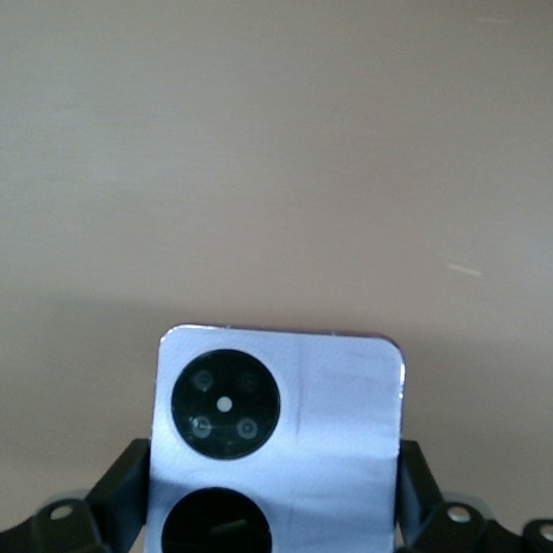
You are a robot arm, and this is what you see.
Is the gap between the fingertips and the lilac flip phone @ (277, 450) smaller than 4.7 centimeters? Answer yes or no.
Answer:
yes
